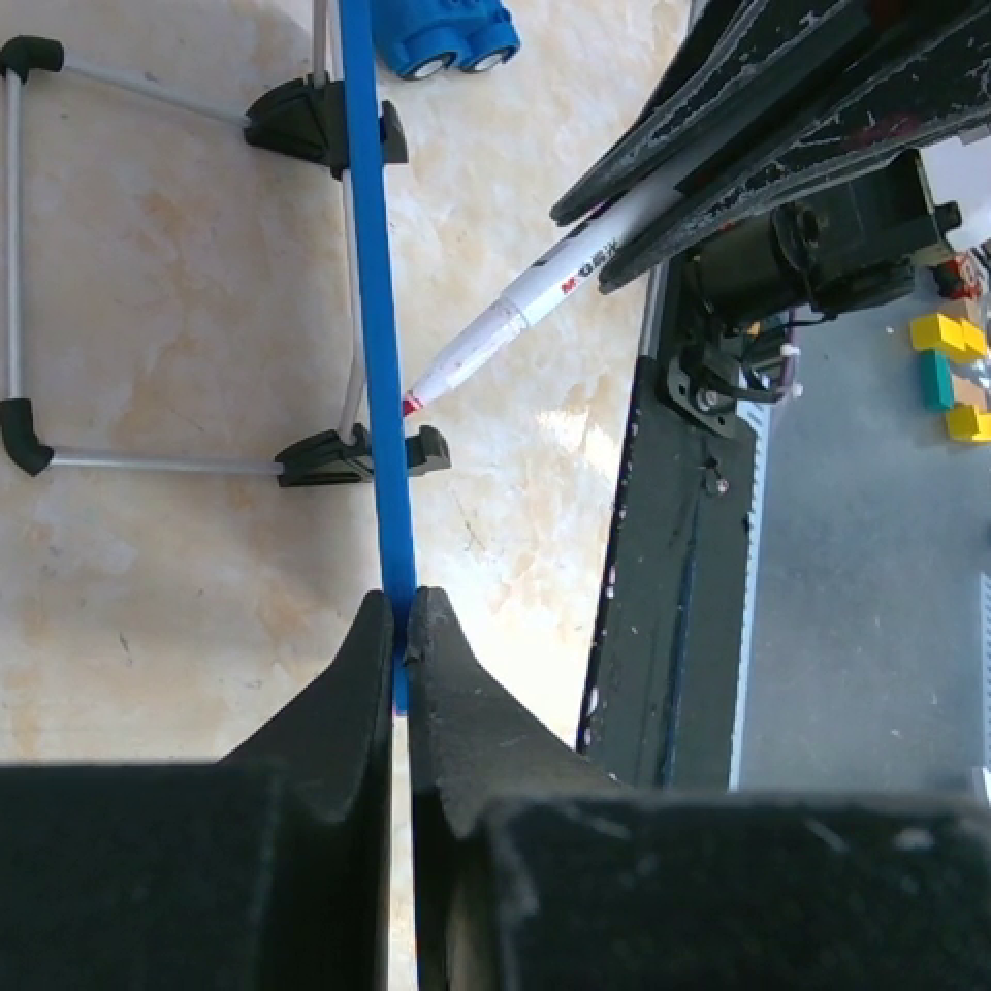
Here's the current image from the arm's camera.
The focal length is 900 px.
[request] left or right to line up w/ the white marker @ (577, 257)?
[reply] Right
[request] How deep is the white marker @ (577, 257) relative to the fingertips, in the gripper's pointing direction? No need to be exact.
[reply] 7 centimetres
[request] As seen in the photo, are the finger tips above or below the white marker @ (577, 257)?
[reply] Below
